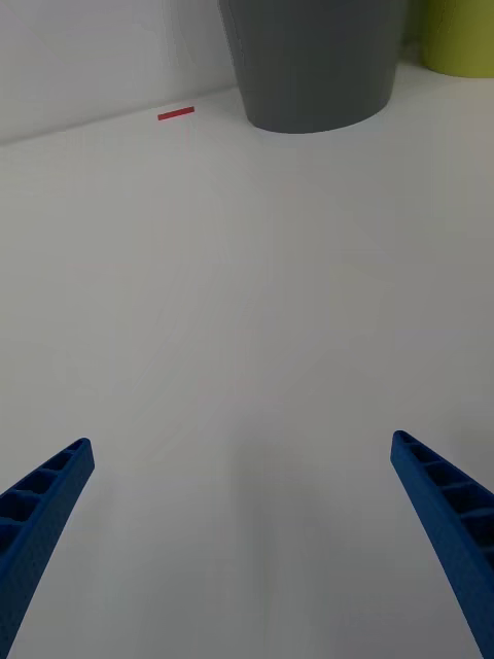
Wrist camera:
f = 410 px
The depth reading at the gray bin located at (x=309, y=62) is 35.0 cm.
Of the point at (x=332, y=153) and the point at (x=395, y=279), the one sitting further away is the point at (x=332, y=153).
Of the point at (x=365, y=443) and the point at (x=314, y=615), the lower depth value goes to the point at (x=314, y=615).
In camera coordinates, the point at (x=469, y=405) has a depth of 18.5 cm.
